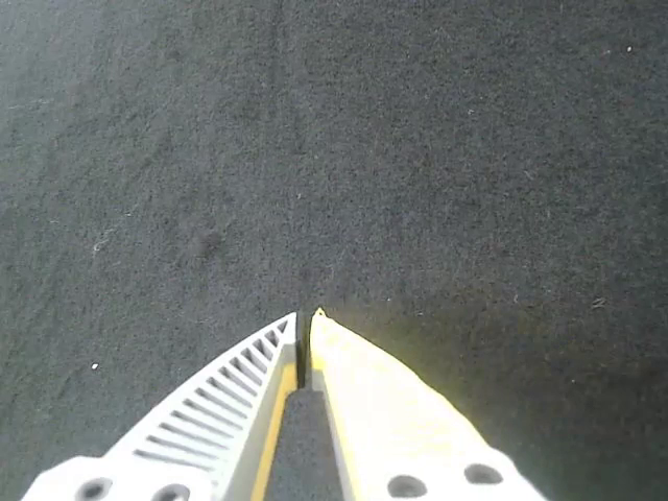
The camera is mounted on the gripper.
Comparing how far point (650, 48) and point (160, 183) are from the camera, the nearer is point (650, 48).
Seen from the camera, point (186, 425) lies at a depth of 9.0 centimeters.
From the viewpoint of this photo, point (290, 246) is 18.8 centimeters away.
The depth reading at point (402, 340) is 16.4 centimeters.
